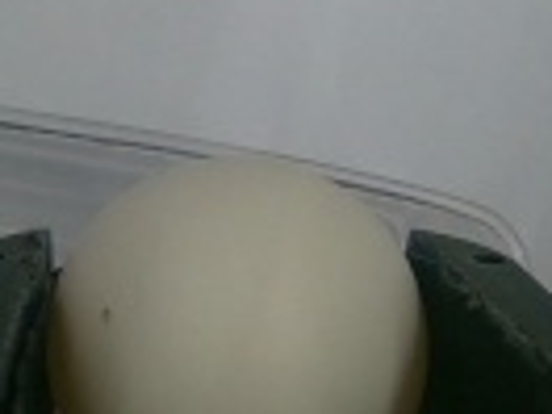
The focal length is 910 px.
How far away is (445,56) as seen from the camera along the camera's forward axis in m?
0.201

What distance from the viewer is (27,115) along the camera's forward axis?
0.195 metres

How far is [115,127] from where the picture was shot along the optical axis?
19.7cm

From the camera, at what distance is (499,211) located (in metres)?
0.204

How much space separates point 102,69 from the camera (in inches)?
7.71

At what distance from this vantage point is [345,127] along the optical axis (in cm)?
20.0

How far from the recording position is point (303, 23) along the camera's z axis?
0.651 feet

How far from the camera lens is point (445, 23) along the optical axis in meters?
0.201

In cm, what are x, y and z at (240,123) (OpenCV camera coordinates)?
(-0.8, -1.8, 19.8)

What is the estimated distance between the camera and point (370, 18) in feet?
0.654

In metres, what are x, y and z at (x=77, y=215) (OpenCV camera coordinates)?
(-0.044, 0.002, 0.197)

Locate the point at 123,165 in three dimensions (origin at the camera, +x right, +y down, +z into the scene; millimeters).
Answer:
(-34, -9, 197)
